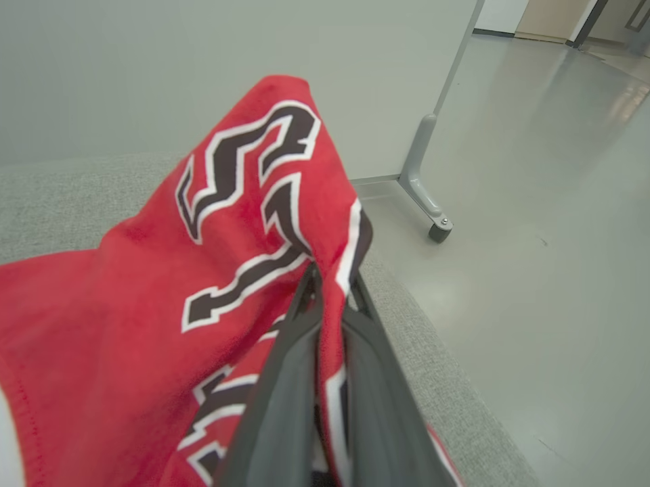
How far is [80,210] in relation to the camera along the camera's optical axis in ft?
0.698

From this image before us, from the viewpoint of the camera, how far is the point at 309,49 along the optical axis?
0.548 m

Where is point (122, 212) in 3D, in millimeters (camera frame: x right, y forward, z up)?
(-136, 220, 21)

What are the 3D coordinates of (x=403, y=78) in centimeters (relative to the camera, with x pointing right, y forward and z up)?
(15.4, 65.7, 32.6)

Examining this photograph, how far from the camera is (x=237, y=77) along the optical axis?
1.753ft

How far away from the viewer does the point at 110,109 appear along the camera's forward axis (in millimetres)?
489

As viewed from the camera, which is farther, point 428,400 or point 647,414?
point 647,414

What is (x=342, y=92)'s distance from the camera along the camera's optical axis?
0.628m

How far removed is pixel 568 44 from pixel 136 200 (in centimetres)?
446.9

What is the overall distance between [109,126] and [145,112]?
60 mm

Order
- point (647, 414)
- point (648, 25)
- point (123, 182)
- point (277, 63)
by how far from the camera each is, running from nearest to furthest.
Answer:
point (123, 182)
point (277, 63)
point (647, 414)
point (648, 25)

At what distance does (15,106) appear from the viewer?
0.436 meters

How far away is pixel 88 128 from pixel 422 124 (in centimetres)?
64.8

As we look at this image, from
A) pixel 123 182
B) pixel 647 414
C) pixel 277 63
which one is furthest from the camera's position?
pixel 647 414

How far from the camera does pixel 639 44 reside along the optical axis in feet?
10.187

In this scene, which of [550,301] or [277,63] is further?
[550,301]

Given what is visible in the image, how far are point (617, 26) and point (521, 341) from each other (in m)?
4.167

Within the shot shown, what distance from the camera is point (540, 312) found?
0.773m

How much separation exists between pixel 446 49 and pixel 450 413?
686 mm

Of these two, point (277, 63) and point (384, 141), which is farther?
point (384, 141)

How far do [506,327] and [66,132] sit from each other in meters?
0.900

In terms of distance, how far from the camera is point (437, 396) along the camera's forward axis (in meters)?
0.174

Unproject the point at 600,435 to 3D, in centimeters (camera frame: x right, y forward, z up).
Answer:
(50.5, 59.9, -35.2)
